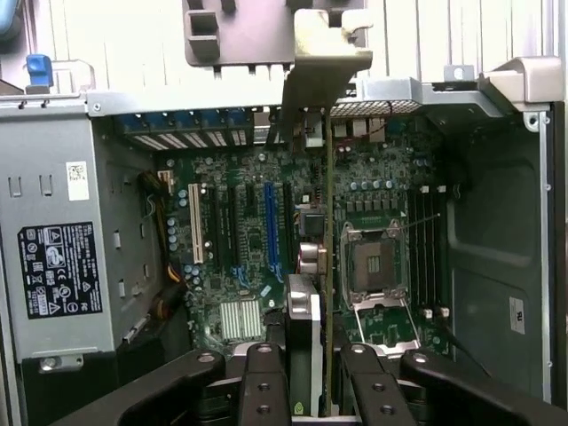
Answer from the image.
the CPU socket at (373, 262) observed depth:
40 cm
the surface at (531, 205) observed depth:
27 cm
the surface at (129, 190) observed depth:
30 cm
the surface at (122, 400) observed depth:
8 cm
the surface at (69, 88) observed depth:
24 cm
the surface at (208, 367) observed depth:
9 cm
